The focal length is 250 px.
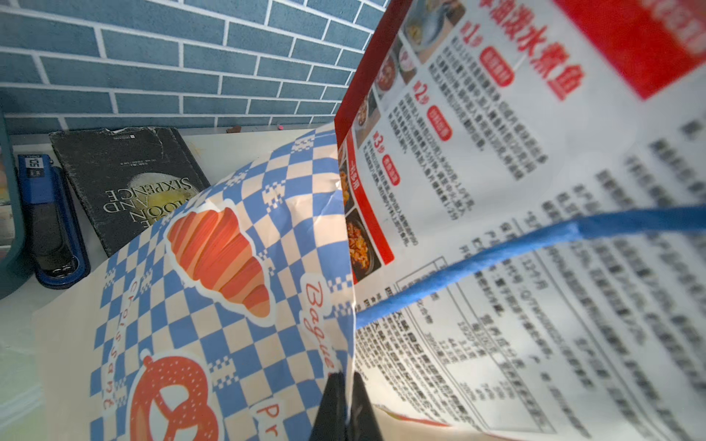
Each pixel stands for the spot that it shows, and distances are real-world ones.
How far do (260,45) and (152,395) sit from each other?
1.565 ft

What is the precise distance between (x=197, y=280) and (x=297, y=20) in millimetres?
461

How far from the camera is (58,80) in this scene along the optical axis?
31.5cm

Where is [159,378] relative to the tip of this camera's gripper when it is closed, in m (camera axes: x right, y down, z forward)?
(-0.103, 0.023, 0.041)

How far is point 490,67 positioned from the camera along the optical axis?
0.232 ft

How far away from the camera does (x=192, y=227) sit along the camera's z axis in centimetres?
14.1

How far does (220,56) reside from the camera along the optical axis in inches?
15.62

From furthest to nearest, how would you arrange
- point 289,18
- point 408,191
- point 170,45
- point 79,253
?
1. point 289,18
2. point 170,45
3. point 79,253
4. point 408,191

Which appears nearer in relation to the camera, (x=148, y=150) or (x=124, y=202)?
(x=124, y=202)

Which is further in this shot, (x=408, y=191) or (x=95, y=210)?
(x=95, y=210)

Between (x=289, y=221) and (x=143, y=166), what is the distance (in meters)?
0.372

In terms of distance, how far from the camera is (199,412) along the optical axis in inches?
4.78

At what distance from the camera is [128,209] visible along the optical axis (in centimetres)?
31.9

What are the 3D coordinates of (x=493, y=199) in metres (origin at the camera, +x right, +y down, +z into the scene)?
(0.044, -0.010, 0.073)

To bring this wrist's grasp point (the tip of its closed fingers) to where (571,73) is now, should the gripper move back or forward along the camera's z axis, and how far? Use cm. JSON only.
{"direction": "back", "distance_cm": 3.5}

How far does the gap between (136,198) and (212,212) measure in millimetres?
287

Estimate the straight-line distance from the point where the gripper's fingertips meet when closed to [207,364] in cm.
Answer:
7.6

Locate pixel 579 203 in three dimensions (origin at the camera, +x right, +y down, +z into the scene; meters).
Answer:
(0.057, -0.008, 0.060)

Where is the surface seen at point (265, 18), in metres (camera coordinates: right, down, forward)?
(-0.125, -0.321, 0.389)

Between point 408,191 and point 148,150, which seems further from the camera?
point 148,150

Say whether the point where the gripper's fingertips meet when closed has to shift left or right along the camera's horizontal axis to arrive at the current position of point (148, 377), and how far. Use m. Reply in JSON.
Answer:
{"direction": "left", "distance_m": 0.113}

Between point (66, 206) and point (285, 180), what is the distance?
0.343 meters

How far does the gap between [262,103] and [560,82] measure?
1.827 feet

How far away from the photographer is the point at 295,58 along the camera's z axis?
0.473 metres

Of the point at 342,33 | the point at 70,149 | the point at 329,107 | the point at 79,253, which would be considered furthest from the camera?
the point at 329,107

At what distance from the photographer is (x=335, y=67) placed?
21.40 inches

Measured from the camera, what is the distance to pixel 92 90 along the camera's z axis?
13.49 inches
